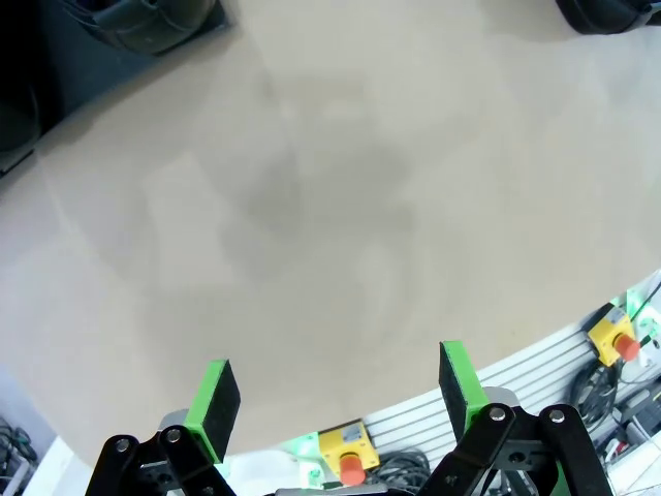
Operator: Say the depth of the spot at pixel (119, 288). Reply in plain English.
Robot: In this image, the depth of the spot at pixel (119, 288) is roughly 31.9 centimeters.
Operator: From the viewpoint of this shot, is the spot at pixel (533, 106) under 20 centimeters away?
Robot: No
Operator: Need the closer of the spot at pixel (262, 321) and the spot at pixel (401, 90) to the camera. Reply in plain English.
Robot: Of the spot at pixel (262, 321) and the spot at pixel (401, 90), the camera is closer to the spot at pixel (401, 90).
Operator: Let me know whether the spot at pixel (390, 246) is farther from the camera than 20 centimeters.
Robot: Yes
Operator: Where along the depth axis is the spot at pixel (193, 364), counting from the camera? Reply in plain English.
Robot: From the lens, the spot at pixel (193, 364) is about 35.1 centimeters away.
